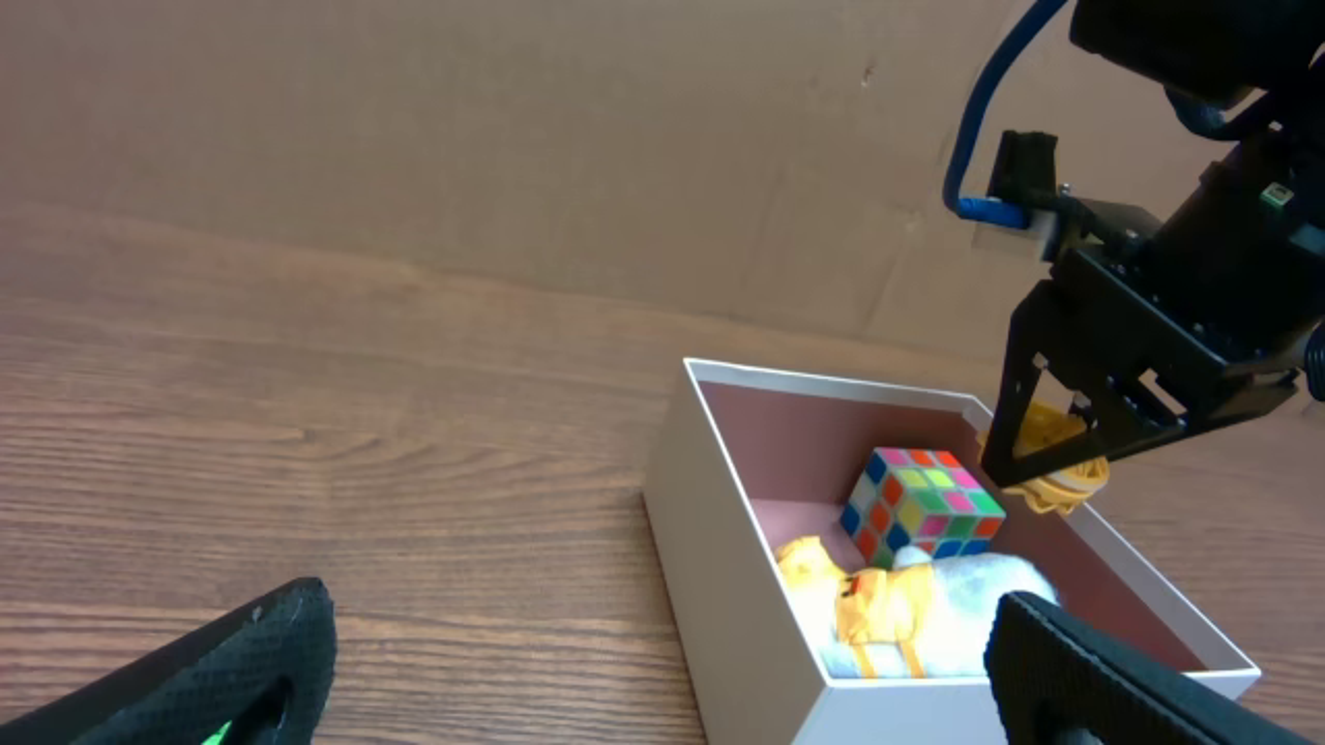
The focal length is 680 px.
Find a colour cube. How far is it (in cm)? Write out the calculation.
Pixel: (922, 505)
Opposite edges: (844, 514), (985, 491)
Size in the image = √((985 - 844)² + (514 - 491)²) = 143 px
True size ≈ 8.0 cm
Distance from the camera = focal length × true size / size in the image = 680 × 8.0 / 143 = 38.0 cm
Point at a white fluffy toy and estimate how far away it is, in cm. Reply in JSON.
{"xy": [899, 621], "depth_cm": 27.6}
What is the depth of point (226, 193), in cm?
51.9
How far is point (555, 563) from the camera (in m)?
0.329
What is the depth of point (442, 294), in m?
0.542
